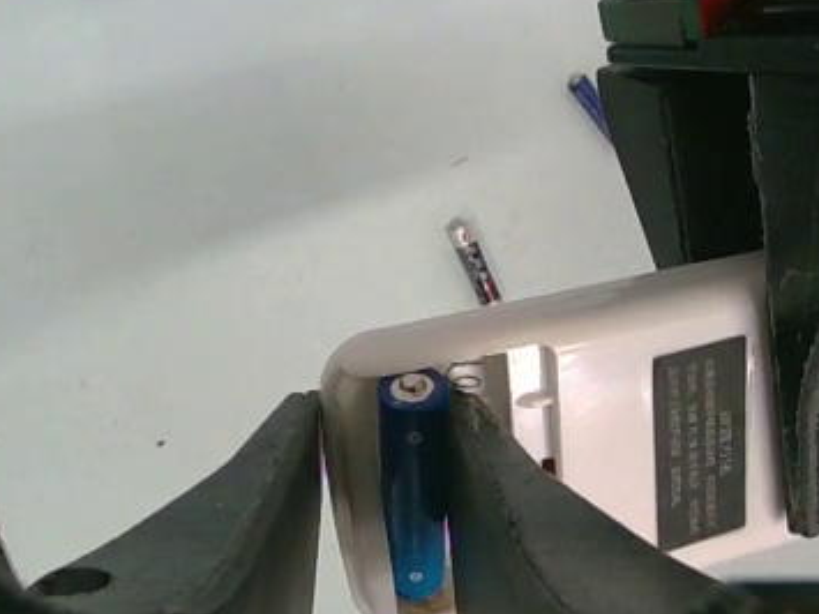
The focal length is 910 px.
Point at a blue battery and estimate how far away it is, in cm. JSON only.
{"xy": [414, 398], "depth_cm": 13.7}
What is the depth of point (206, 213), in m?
0.36
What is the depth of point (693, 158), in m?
0.17
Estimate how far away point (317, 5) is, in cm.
38.7
